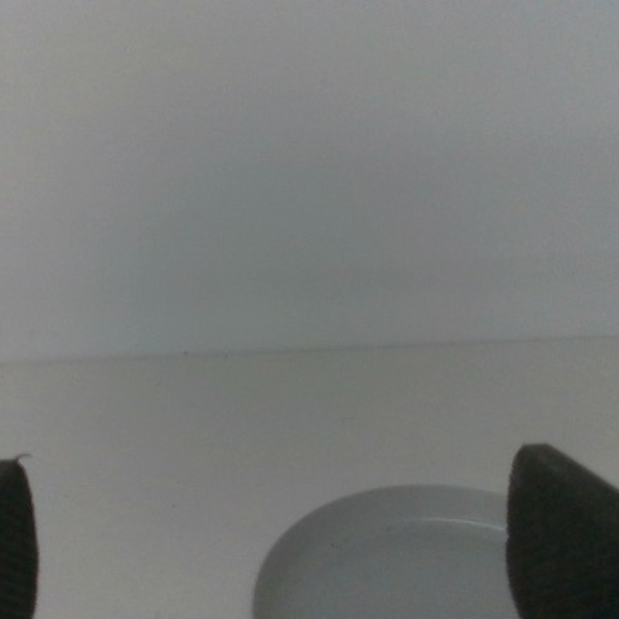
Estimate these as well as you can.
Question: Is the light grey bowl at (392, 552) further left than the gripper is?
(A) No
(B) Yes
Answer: (A) No

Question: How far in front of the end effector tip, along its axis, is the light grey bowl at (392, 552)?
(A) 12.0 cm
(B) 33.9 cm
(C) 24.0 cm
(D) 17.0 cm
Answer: (C) 24.0 cm

